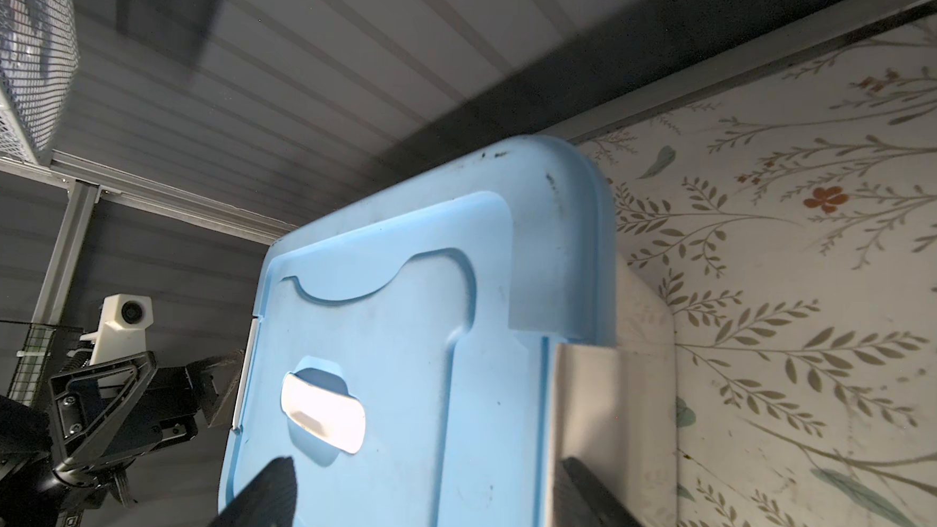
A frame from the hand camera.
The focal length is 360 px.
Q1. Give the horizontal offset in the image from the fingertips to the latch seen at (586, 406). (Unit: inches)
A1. right 1.8

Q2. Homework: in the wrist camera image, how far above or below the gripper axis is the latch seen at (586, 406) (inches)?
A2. up 0.5

